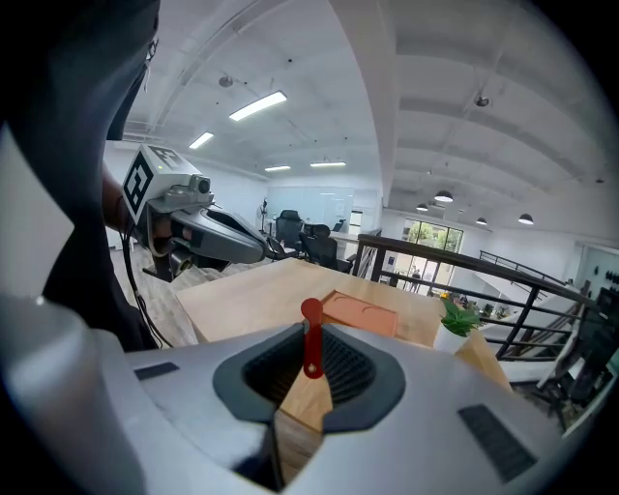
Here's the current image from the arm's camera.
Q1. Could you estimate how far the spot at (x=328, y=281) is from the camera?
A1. 80 centimetres

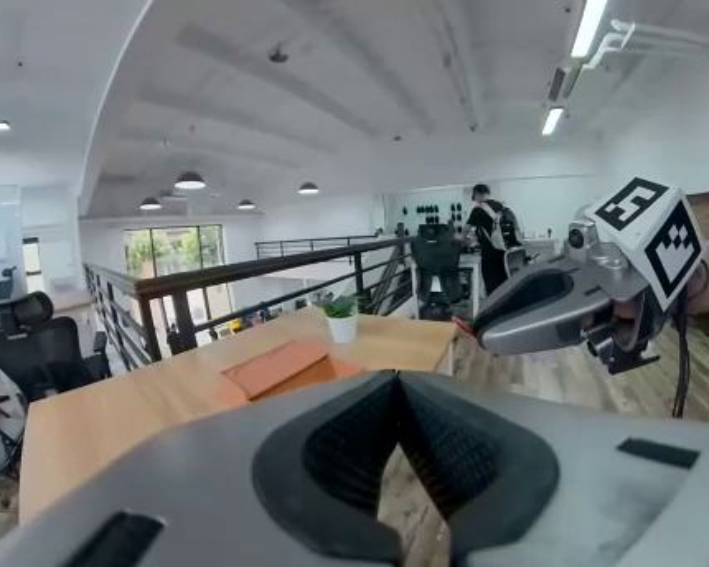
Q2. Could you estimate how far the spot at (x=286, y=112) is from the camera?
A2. 422 centimetres

